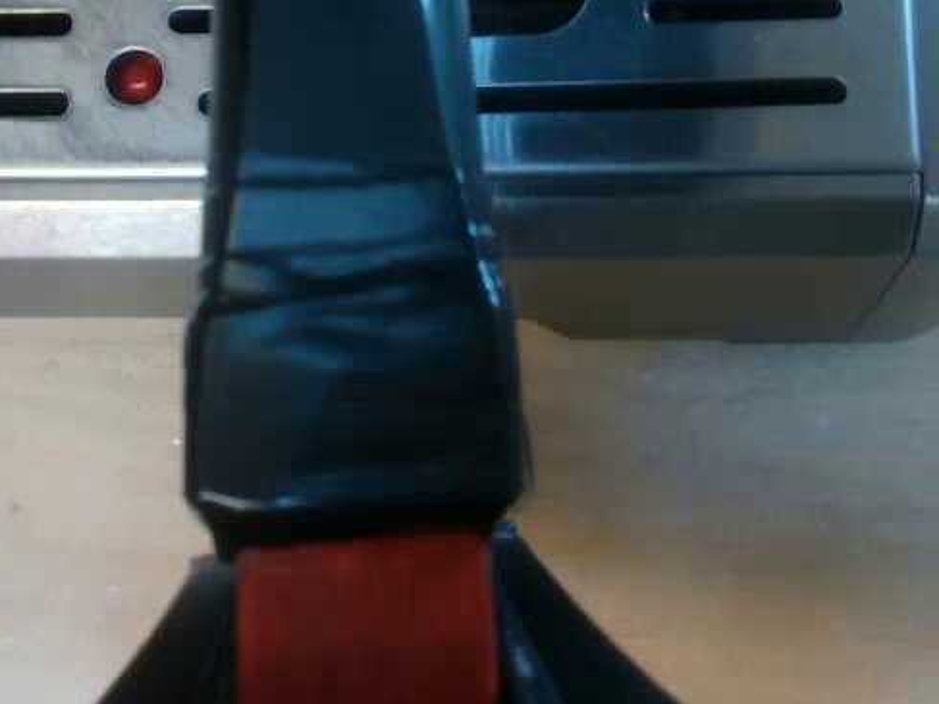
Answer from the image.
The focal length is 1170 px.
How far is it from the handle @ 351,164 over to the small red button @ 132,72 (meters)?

~0.136 meters

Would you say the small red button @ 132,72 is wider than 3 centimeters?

no

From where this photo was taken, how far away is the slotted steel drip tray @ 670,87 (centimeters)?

Its depth is about 21.2 centimeters.

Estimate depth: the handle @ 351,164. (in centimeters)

It's roughly 9.6 centimeters from the lens.

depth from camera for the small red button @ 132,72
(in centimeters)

Its depth is about 22.0 centimeters.

